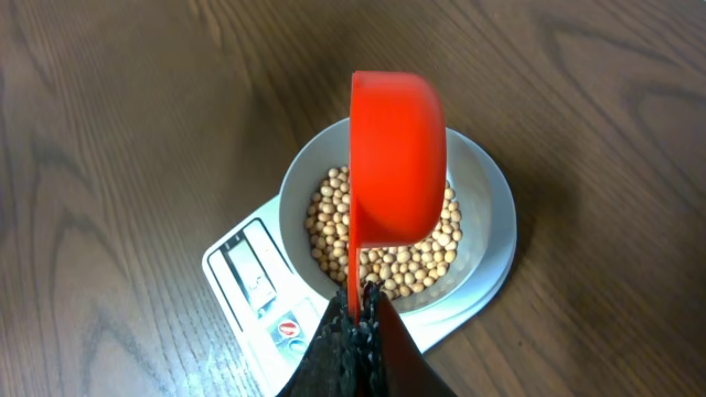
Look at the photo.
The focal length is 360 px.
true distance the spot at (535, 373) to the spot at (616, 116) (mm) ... 205
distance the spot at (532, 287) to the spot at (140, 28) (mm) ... 484
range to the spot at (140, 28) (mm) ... 415
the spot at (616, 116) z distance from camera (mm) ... 279
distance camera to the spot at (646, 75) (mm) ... 286
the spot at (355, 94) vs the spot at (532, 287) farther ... spot at (532, 287)
